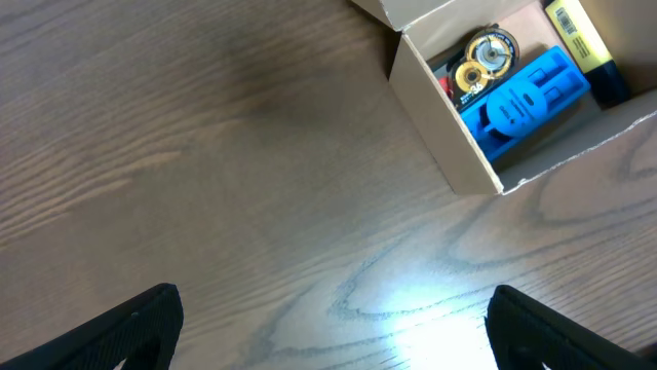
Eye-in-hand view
(1) When the yellow highlighter at x=576, y=29 is moved to the box at x=434, y=22, does it go right or left in the photo?
Solution: Left.
(2) Should the gripper go up or down in the frame to retreat from the box at x=434, y=22?
Solution: Down.
(3) Should the gripper move up or down in the image if it needs to get closer to the yellow highlighter at x=576, y=29?
Solution: Up.
(4) Would the gripper's fingertips be past the box at x=434, y=22 after a 10 in push forward? (Y/N)
Solution: Y.
(5) Assess: does a 20 in forward motion of the gripper take the fingertips past the yellow highlighter at x=576, y=29? (Y/N)
Solution: Y.
